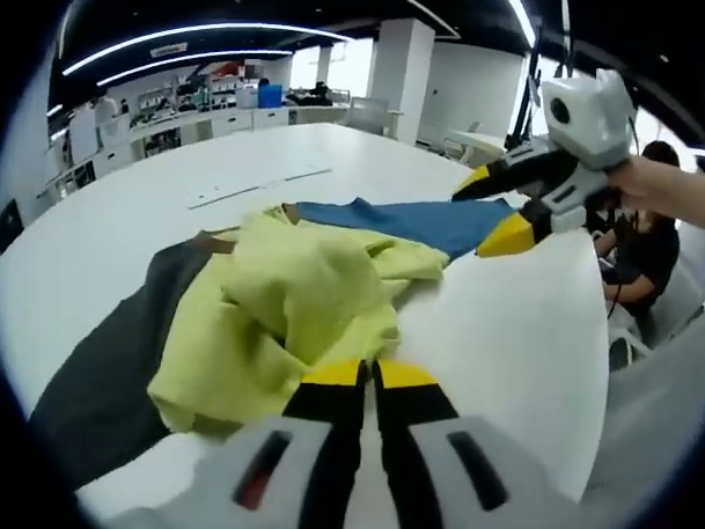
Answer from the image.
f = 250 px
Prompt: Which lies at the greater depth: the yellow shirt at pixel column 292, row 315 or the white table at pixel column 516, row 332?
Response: the white table

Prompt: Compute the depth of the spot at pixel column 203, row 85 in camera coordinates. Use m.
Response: around 3.50 metres

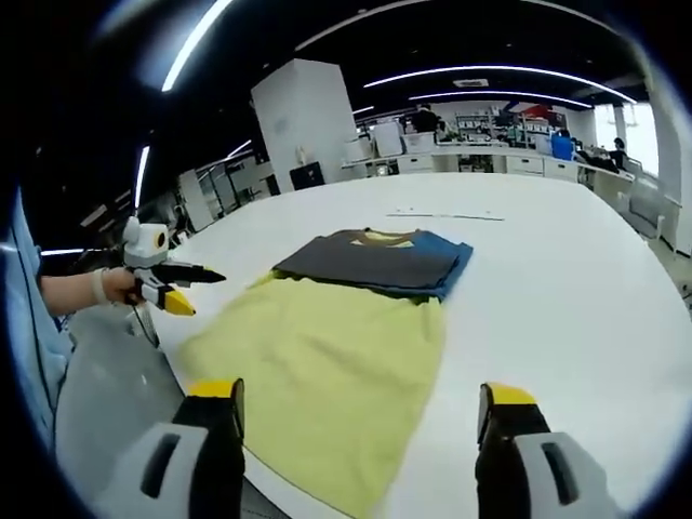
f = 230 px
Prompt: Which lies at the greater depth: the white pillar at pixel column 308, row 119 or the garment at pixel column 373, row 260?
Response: the white pillar

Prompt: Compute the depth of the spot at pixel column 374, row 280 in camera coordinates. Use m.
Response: around 0.31 metres

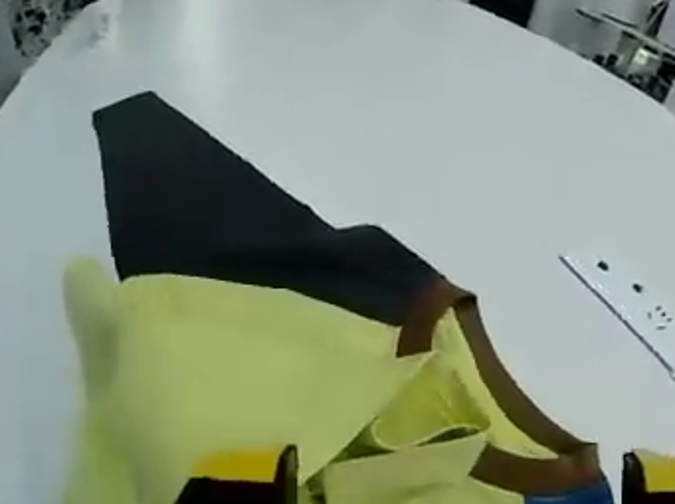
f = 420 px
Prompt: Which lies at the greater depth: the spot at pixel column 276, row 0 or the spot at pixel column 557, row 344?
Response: the spot at pixel column 276, row 0

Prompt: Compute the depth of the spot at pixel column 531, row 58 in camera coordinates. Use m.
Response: around 0.69 metres

